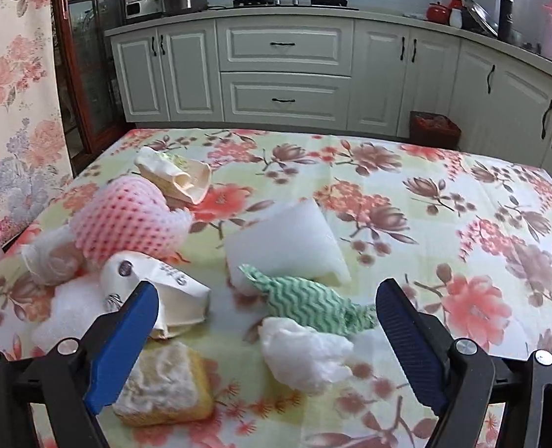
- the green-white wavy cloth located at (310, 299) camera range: 200mm
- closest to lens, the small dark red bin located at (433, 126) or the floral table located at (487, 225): The floral table
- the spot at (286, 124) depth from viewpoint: 1713mm
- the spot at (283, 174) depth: 385mm
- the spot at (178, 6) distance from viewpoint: 1416mm
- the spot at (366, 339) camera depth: 213mm
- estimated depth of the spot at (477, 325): 210mm
